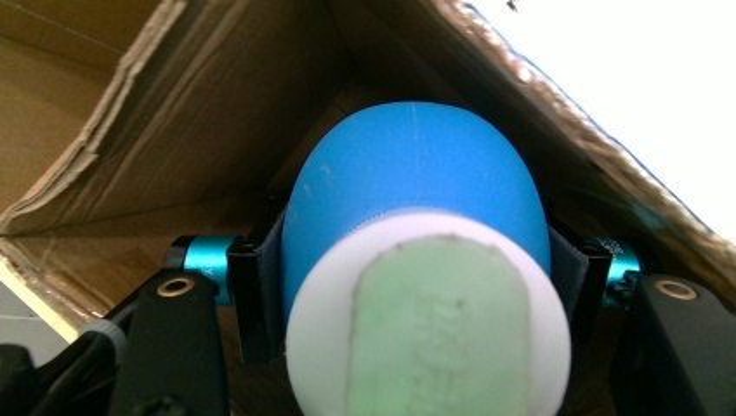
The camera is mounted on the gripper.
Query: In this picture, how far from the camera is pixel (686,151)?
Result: 21.7 cm
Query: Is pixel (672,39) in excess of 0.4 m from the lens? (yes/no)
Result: no
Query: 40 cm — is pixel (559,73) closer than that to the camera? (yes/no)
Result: yes
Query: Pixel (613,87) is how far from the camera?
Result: 21.8 cm
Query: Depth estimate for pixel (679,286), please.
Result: 7.1 cm
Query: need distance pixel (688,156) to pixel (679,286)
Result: 19.8 cm
